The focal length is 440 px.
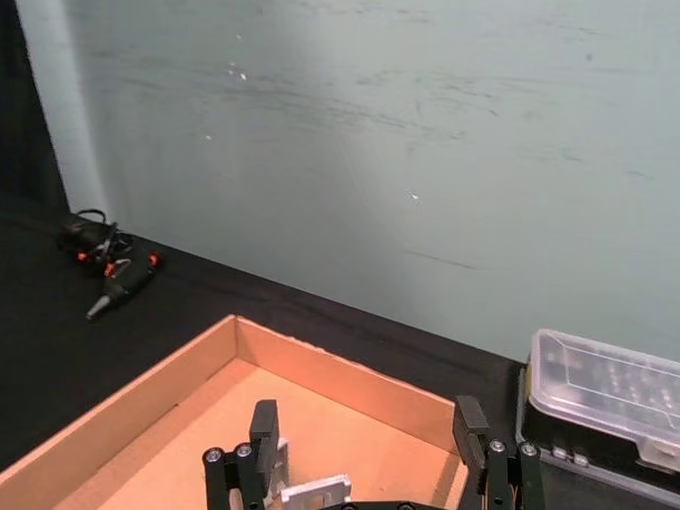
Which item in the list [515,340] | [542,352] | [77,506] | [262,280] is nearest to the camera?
[77,506]

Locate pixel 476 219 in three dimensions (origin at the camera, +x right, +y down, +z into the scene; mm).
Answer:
(195, -50, 627)

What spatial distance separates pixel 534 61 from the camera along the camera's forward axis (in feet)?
1.729

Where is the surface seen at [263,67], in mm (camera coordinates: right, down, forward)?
(-122, -298, 694)

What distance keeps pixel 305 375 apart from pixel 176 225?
0.689 metres

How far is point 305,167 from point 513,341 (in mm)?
428

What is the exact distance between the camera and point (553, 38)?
1.675 feet

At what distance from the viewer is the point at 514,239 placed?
613mm

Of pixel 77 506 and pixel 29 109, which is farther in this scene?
pixel 29 109

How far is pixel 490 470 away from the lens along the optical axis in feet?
0.417

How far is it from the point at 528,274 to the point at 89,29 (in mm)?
904

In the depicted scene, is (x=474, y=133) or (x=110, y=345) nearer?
(x=110, y=345)

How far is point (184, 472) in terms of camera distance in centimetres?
26.0

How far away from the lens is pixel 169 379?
0.295 m

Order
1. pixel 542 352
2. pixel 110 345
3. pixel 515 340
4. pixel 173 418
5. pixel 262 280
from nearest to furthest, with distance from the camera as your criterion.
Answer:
pixel 173 418 → pixel 542 352 → pixel 110 345 → pixel 262 280 → pixel 515 340

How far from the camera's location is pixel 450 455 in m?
0.289

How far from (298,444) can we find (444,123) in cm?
46.9

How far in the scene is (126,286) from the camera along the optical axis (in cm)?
41.6

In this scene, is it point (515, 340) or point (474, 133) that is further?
point (515, 340)

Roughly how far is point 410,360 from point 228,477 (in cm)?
26.2

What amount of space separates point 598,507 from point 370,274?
1.658ft

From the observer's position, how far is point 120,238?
0.445 meters

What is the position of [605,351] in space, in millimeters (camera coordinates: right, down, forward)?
(197, 72, 325)
